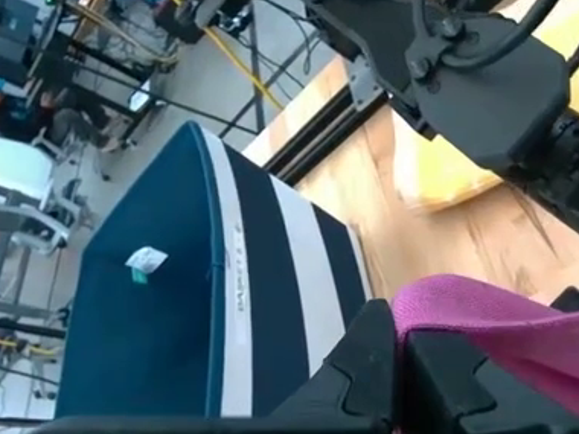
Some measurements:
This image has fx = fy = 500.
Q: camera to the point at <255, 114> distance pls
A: Approx. 2.81 m
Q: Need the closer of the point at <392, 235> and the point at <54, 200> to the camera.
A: The point at <392, 235>
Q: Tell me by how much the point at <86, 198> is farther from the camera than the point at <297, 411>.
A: Approx. 3.97 m
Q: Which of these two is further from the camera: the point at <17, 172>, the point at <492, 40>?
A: The point at <17, 172>
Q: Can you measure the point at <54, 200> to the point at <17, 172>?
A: Approx. 0.59 m
